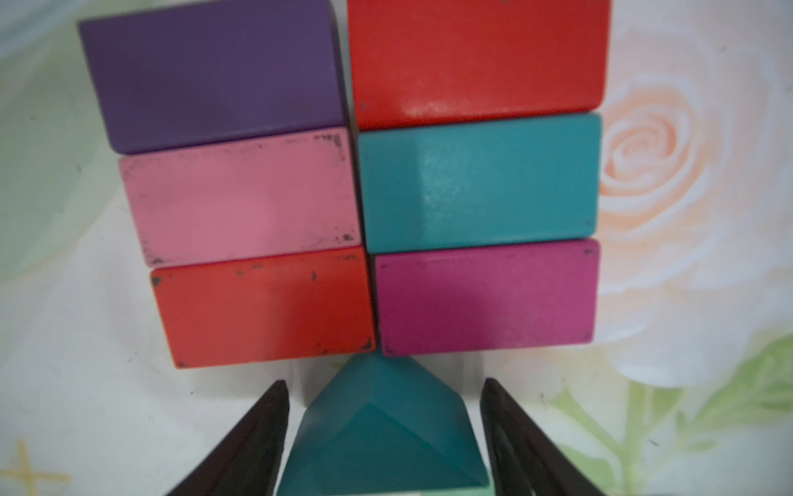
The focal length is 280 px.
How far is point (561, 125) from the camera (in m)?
0.071
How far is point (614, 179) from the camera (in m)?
0.086
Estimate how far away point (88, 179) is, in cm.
9.0
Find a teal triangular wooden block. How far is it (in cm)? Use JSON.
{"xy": [386, 432], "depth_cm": 7.0}
